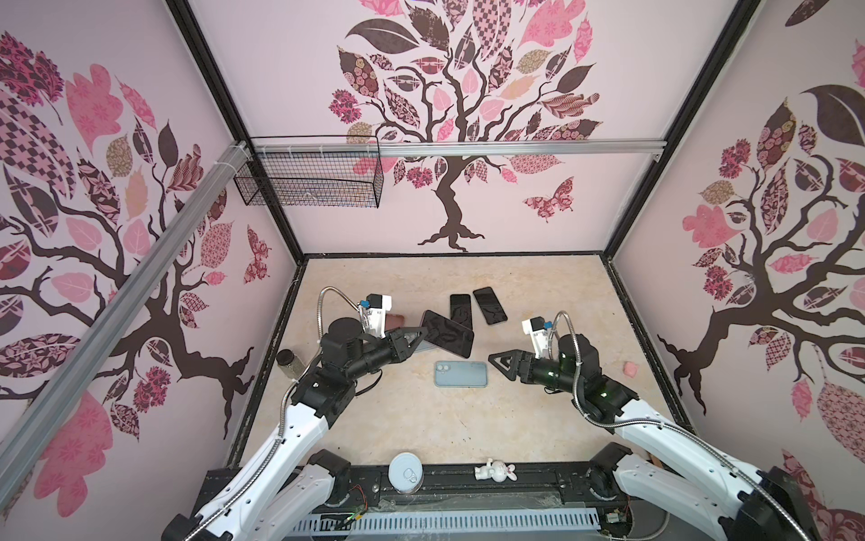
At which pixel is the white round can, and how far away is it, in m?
(406, 474), 0.721 m
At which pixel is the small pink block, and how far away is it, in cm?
(629, 368), 92.7 cm
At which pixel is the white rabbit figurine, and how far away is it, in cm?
(496, 470), 74.6 cm
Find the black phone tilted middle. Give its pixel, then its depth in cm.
(488, 302), 108.3 cm
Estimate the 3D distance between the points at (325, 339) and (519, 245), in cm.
90.5
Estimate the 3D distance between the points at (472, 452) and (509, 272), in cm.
62.1
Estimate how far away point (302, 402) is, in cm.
52.0
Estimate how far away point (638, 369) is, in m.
0.925
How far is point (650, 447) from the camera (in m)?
0.524
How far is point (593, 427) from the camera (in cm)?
85.2
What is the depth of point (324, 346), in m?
0.543
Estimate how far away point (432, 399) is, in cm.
89.1
